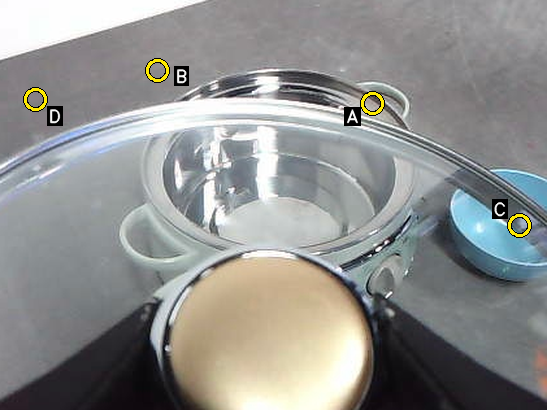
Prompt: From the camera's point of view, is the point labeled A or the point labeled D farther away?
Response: point labeled D

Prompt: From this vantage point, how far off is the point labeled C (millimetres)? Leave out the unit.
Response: 179

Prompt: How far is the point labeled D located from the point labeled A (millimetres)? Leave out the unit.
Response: 479

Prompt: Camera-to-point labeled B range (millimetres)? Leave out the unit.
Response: 825

